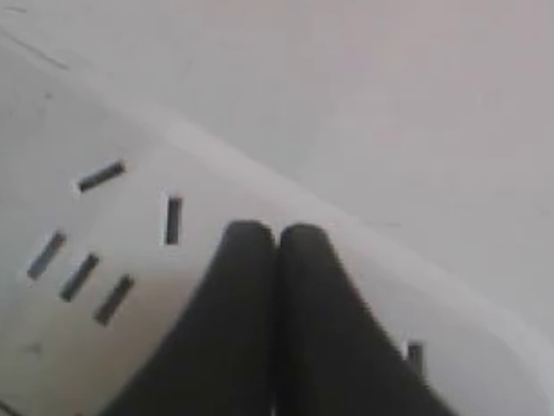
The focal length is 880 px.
Looking from the camera, how much further away is the point at (454, 18) than the point at (247, 287)? (Unit: cm) Round it. Leave out the unit.
Answer:
8
In terms of distance from the camera, does the point at (335, 323) exceed the point at (349, 78)?
Answer:
No.
Report the depth value at the point at (279, 332). (Unit: cm) Round it. Leave out the unit.
Answer:
10
What's the depth to the point at (236, 343)? (Unit: cm) Round it. Leave out the unit.
Answer:
10
So how far away from us is the point at (317, 92) in this picture? (Unit: cm) Round it. Leave out the unit.
Answer:
18
Can you estimate how far the point at (236, 343) is from the point at (349, 78)? (Unit: cm) Round it. Leave out the unit.
Answer:
10
